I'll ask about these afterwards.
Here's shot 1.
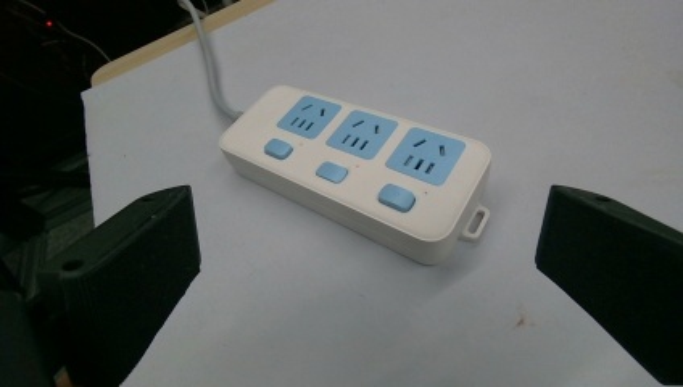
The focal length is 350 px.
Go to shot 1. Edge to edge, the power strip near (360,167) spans seven centimetres.
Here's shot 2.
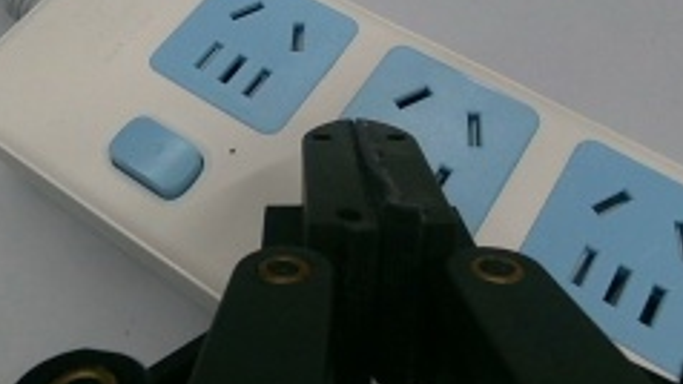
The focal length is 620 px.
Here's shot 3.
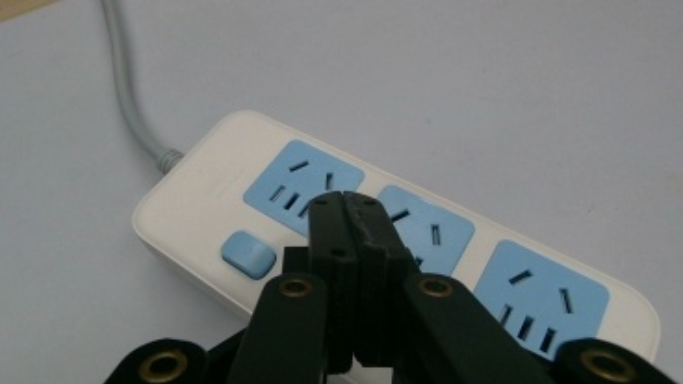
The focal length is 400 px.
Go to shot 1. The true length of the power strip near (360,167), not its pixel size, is seventeen centimetres.
